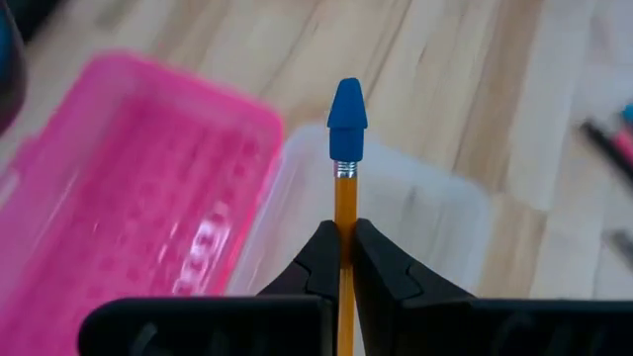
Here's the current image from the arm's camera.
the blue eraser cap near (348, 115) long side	0.024 m
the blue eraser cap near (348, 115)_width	0.011 m
